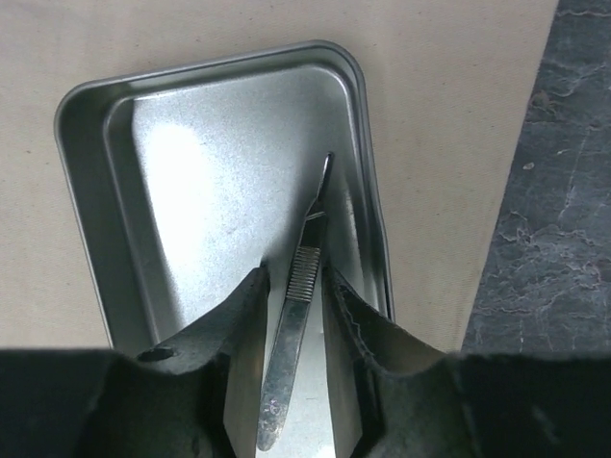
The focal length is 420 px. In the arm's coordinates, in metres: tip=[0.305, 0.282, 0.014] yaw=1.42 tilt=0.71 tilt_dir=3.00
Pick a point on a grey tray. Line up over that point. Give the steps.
Grey tray: pixel (196, 142)
Spot straight below the gripper: (293, 274)
Error right in the picture ≈ -0.032 m
Error up in the picture ≈ 0.047 m
Picture right, in the arm's axes = (cos(yaw), sin(yaw)) = (cos(1.42), sin(1.42)) = (0.150, 0.989)
Picture up, in the arm's axes = (-sin(yaw), cos(yaw)) = (-0.989, 0.150)
Move = error right × picture right + error up × picture up = -0.032 × (0.150, 0.989) + 0.047 × (-0.989, 0.150) = (-0.051, -0.025) m
Target = tip + move = (0.305, 0.282) + (-0.051, -0.025) = (0.254, 0.257) m
Distance to move = √((-0.051)² + (-0.025)²) = 0.057 m
Lined up before moving (within 0.02 m)? 0.057 ≥ 0.02, so no
